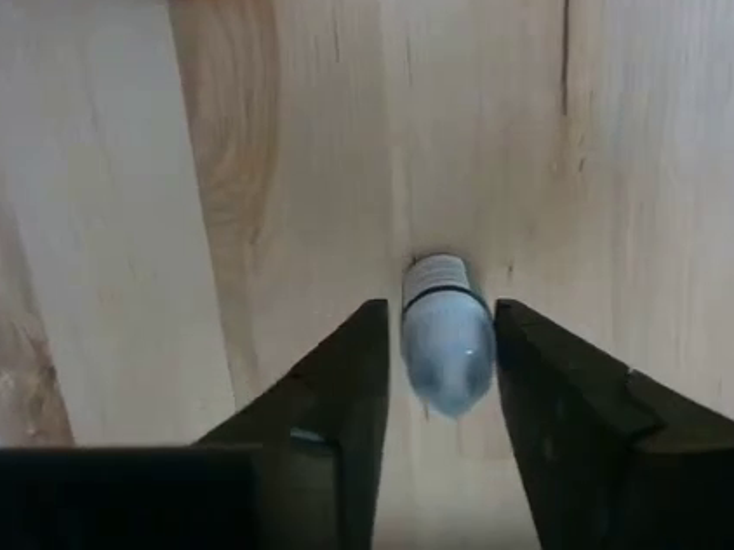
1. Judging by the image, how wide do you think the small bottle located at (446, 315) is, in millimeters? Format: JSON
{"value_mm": 17}
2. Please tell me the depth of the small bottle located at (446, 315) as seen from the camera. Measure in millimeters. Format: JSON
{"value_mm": 104}
